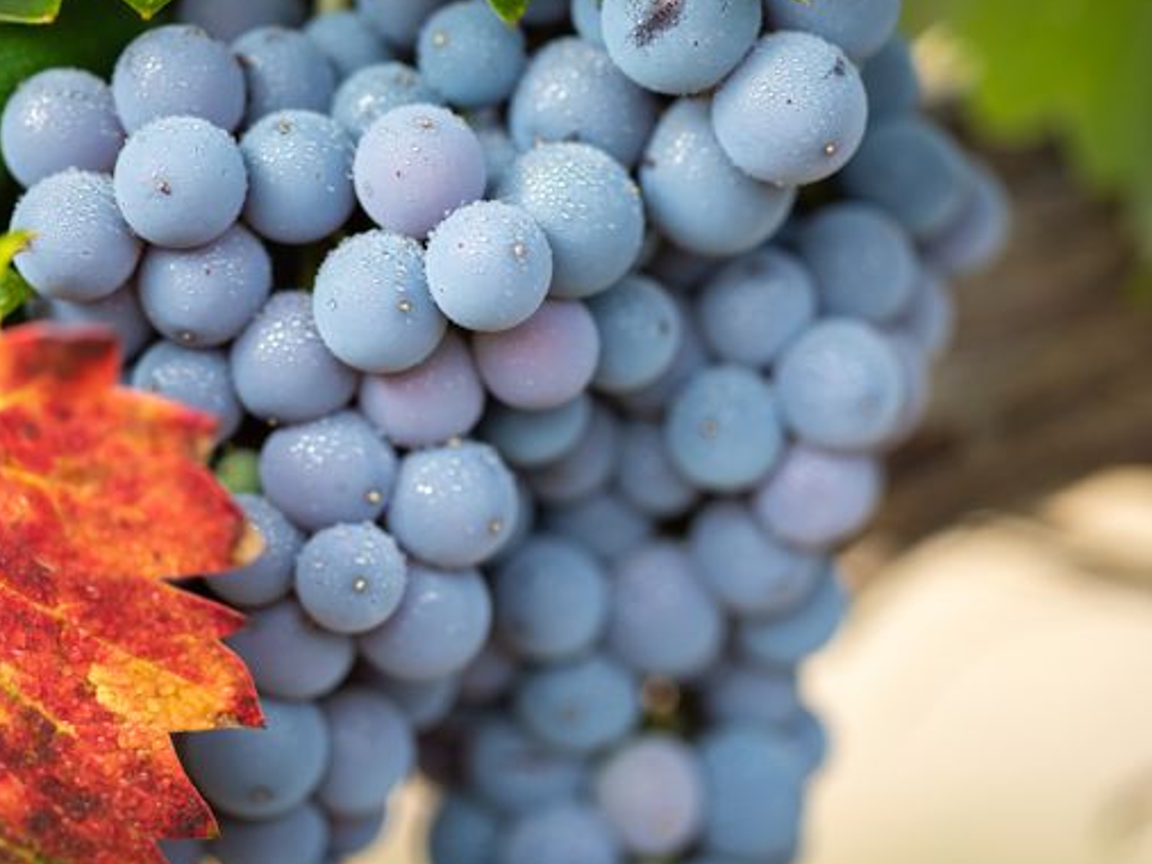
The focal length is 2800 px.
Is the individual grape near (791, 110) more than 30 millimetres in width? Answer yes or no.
no
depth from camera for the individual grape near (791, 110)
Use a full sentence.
The individual grape near (791, 110) sits 26.4 centimetres from the camera.
